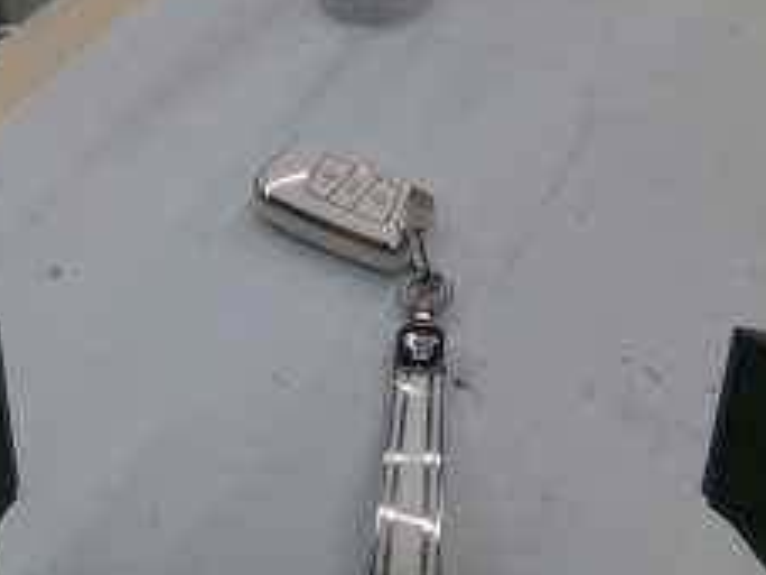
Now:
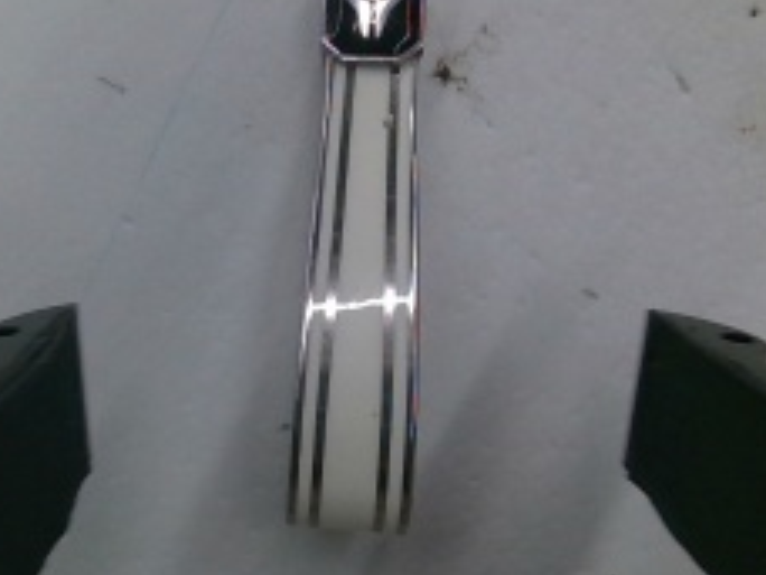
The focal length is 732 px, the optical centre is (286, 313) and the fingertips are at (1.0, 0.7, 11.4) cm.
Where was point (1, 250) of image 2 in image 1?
[209, 457]
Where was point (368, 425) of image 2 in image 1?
[416, 523]
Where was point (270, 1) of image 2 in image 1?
[366, 346]
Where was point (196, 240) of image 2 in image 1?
[320, 458]
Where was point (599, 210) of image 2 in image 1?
[550, 454]
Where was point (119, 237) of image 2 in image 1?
[276, 454]
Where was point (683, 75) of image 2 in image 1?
[591, 389]
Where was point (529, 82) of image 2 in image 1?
[505, 389]
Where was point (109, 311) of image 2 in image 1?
[266, 493]
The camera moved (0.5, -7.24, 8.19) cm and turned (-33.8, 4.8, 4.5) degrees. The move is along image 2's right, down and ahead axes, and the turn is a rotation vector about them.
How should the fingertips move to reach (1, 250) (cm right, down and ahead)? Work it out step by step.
Same point in image 1: (209, 457)
Lens distortion: small
Corrected for the turn = (209, 457) rotated by (33.8, -4.8, -4.5) degrees = (132, 16)
Disparity in y = 16 − 250 = -234 px
Pixels from centre = 16 − 313 = -297 px
Depth = (focal length × move down − pixels from centre × move ahead) / disparity = (732 × (-7.24) − (-297) × 8.19) / (-234) = (-5299.68 − (-2432.43)) / (-234) = -2867.25 / (-234) = 12.3 cm
Right of the camera = (x − centre x) × depth / focal length = (1 − 286) × 12.3 / 732 = -4.8 cm
Down from the camera = (y − centre y) × depth / focal length = (250 − 313) × 12.3 / 732 = -1.1 cm
From the fingertips = (right, down, depth) − fingertips = (-4.8, -1.1, 12.3) − (1.0, 0.7, 11.4) = (-5.8, -1.8, 0.9) cm
If I closed now, would that point be between the fingertips? no
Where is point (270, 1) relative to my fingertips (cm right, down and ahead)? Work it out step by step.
Same point in image 1: (366, 346)
Lens distortion: small
Corrected for the turn = (366, 346) rotated by (33.8, -4.8, -4.5) degrees = (294, -135)
Disparity in y = -135 − 1 = -136 px
Pixels from centre = -135 − 313 = -448 px
Depth = (focal length × move down − pixels from centre × move ahead) / disparity = (732 × (-7.24) − (-448) × 8.19) / (-136) = (-5299.68 − (-3669.12)) / (-136) = -1630.56 / (-136) = 12.0 cm
Right of the camera = (x − centre x) × depth / focal length = (270 − 286) × 12.0 / 732 = -0.3 cm
Down from the camera = (y − centre y) × depth / focal length = (1 − 313) × 12.0 / 732 = -5.1 cm
From the fingertips = (right, down, depth) − fingertips = (-0.3, -5.1, 12.0) − (1.0, 0.7, 11.4) = (-1.3, -5.8, 0.6) cm
If I closed now, would that point be between the fingertips? no
